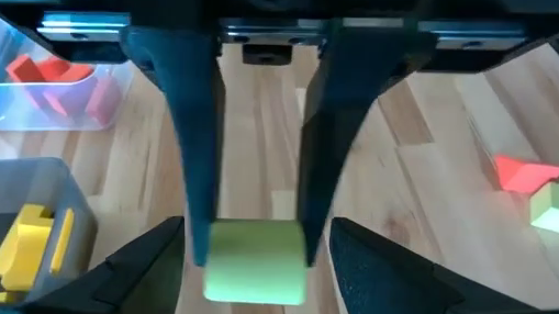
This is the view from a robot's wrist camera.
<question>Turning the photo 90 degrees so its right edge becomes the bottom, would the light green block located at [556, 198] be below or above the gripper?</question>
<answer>below</answer>
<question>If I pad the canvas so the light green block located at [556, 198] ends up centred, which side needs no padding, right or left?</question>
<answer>left</answer>
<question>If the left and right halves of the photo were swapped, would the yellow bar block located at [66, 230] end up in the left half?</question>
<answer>no</answer>
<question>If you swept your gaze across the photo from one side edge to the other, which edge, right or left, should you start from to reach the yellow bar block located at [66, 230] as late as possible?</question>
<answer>right</answer>
